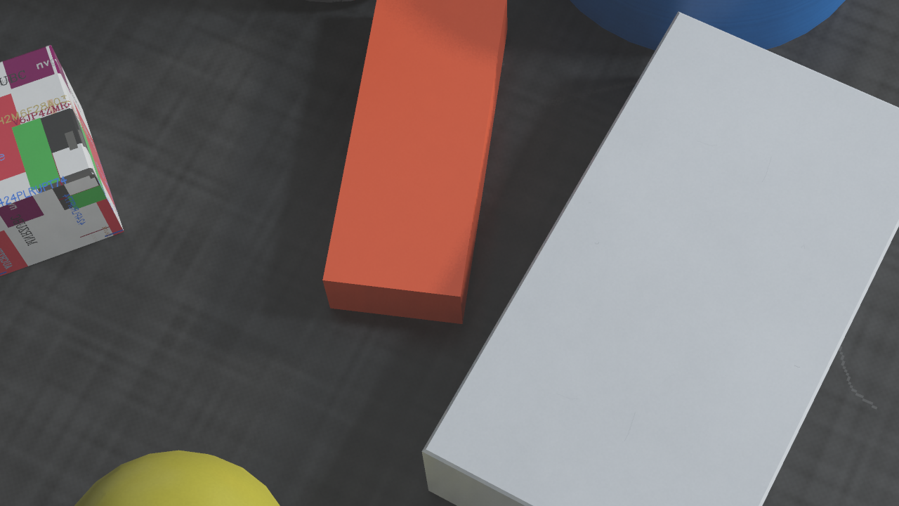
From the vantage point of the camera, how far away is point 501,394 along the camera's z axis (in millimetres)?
422

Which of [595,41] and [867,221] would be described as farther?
[595,41]

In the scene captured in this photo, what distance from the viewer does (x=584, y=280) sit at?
1.427 ft

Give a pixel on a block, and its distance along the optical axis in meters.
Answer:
[417,159], 0.471 meters

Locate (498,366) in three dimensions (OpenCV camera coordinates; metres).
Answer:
(0.013, 0.030, 0.426)

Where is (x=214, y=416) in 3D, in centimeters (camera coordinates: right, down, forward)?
(-6.7, 4.7, 46.2)

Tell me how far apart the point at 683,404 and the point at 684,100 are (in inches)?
3.58

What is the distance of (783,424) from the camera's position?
416mm

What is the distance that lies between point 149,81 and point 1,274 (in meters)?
0.077

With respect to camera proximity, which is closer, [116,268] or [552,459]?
[552,459]

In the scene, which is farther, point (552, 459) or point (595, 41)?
point (595, 41)

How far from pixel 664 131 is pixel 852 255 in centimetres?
6.2

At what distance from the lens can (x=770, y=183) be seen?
445mm

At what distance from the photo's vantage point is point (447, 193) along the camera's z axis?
0.467 metres

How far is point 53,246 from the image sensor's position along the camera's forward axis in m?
0.479

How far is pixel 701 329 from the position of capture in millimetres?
428

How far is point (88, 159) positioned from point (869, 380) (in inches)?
9.08

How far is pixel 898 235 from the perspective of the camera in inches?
18.83
